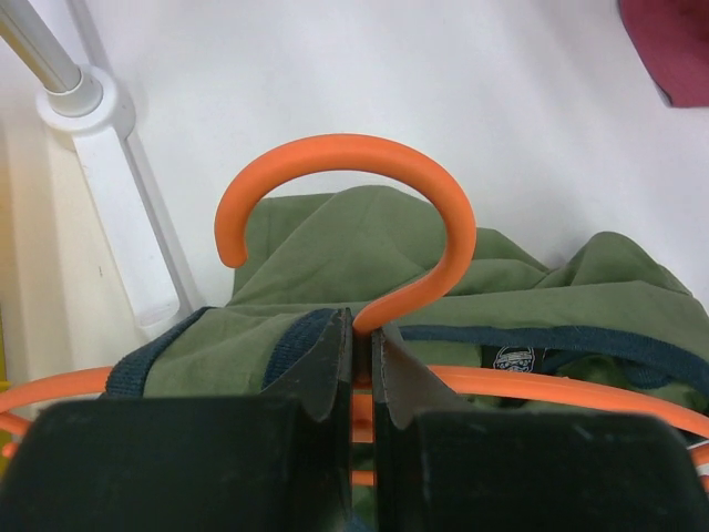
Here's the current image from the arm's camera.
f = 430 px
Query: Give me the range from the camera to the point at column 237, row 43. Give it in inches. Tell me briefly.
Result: Looks like 14.0 in.
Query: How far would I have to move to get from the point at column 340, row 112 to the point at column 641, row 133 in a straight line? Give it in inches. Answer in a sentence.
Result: My estimate is 9.9 in.
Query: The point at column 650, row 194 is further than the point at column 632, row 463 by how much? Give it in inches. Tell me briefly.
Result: 12.3 in behind.
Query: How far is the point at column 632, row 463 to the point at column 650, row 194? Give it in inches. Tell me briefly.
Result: Straight line: 15.2 in.
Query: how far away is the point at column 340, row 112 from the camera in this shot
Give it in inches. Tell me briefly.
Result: Close to 13.5 in.
